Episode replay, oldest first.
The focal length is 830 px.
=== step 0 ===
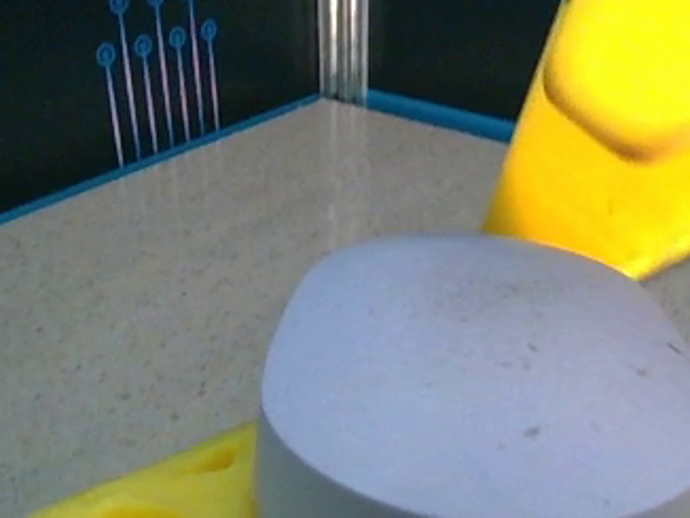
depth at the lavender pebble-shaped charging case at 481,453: 2.2 inches
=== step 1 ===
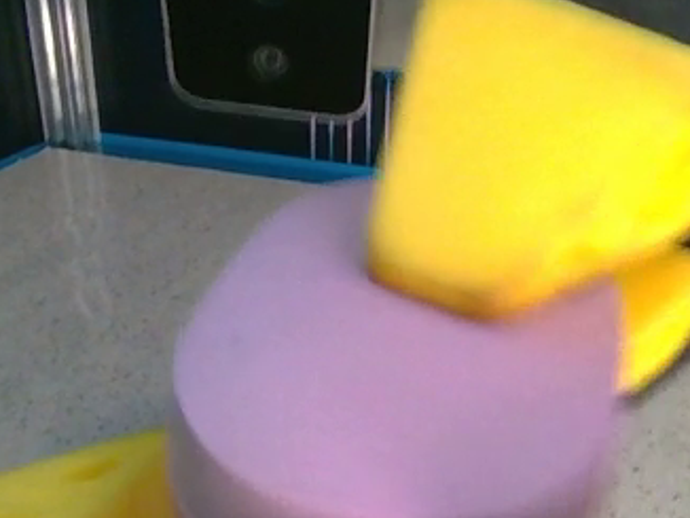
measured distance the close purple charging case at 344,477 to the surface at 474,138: 1.3 inches
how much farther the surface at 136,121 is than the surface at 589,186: 30.7 inches
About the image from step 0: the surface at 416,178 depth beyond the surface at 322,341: 23.6 inches
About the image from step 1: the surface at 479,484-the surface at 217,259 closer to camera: the surface at 479,484
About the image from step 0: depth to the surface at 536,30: 29.7 inches
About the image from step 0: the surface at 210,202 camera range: 25.0 inches
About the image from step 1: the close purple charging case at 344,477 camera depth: 2.4 inches
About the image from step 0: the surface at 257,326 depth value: 19.3 inches
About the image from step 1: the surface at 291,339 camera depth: 3.0 inches
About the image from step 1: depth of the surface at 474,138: 3.0 inches
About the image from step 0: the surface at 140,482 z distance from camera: 3.1 inches
